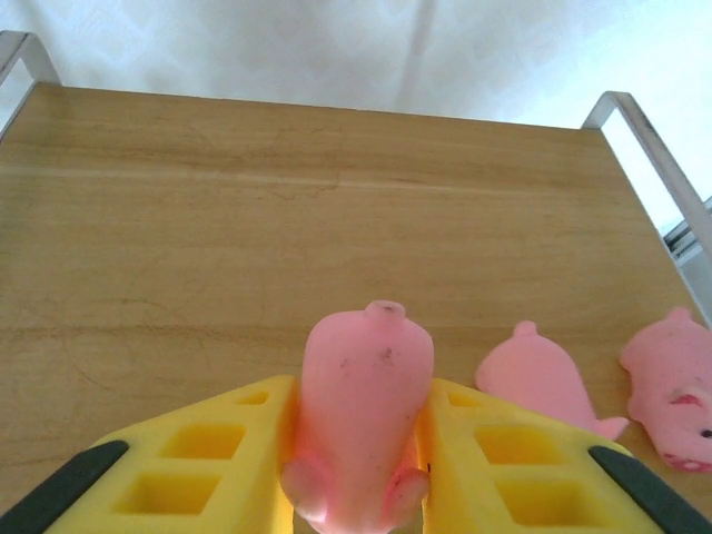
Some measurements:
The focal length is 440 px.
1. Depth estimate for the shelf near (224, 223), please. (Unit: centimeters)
Looks like 17 cm.
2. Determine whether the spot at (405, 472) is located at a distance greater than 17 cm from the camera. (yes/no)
no
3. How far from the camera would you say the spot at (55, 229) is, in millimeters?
Roughly 160 mm from the viewpoint.
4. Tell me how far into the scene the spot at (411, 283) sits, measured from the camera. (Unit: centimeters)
Roughly 17 cm from the viewpoint.
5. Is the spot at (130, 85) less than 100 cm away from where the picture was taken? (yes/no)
yes
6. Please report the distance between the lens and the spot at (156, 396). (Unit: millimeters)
It's about 132 mm away.
